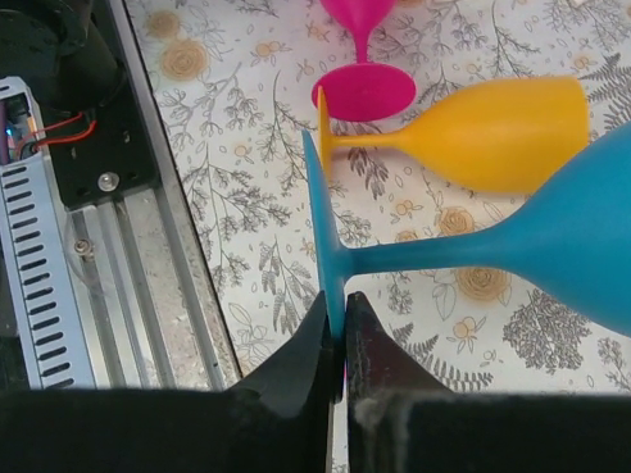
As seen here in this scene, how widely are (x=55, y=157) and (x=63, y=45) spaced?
3.91 inches

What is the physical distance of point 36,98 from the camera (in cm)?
37.0

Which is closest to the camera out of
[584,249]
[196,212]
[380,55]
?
[584,249]

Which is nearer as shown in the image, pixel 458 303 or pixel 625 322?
pixel 625 322

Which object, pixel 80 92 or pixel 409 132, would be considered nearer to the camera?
pixel 409 132

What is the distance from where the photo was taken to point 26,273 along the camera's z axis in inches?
14.11

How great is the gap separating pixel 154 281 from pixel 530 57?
34.9cm

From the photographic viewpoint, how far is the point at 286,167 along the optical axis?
1.253 feet

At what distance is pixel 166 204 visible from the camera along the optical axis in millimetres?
374

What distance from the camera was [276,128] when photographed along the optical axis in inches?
15.44

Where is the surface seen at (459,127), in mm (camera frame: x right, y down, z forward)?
(91, -68, 310)

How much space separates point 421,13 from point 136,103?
24.7 centimetres

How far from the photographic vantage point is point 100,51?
0.36 metres

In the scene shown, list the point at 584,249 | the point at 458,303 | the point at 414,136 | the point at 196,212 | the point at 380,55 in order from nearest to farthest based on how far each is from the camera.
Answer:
the point at 584,249 → the point at 414,136 → the point at 458,303 → the point at 196,212 → the point at 380,55

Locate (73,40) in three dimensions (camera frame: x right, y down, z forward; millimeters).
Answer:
(-142, -115, 302)

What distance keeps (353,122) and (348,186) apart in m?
0.05

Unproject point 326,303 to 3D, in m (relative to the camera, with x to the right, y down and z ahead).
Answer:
(0.003, 0.016, 0.124)

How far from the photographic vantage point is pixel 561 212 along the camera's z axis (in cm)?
13.0

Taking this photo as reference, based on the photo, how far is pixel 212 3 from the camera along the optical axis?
1.412 ft

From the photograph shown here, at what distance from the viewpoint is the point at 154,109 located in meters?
0.40

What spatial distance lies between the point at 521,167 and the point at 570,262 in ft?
0.65

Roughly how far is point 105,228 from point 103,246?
1.4 cm

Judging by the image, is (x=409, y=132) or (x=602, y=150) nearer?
(x=602, y=150)
